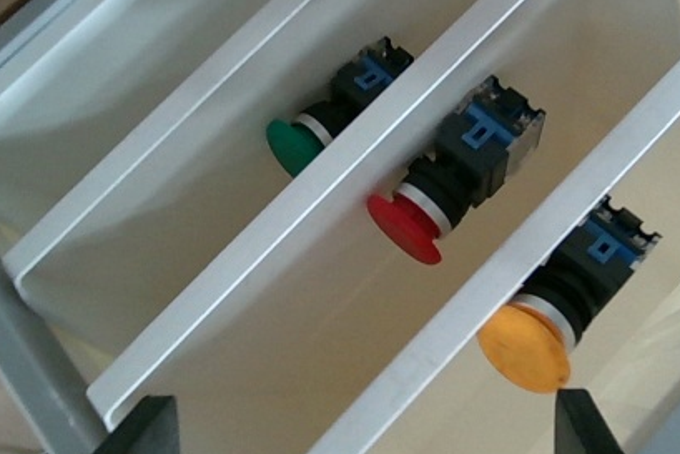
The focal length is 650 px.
Suppose a hand passes sideways just in front of the lens, blocking the red button at (x=409, y=227) earlier than the green button at (x=300, y=142). From which side, left or right, did it enter?
right
With zero at the image's left edge, would a horizontal ruler reading at the green button at (x=300, y=142) exceed one at the orange button at (x=527, y=348)?
no
Which side of the red button at (x=409, y=227) needs a block so the orange button at (x=527, y=348) can't slide sideways into it, left or right, from the camera's view?
right
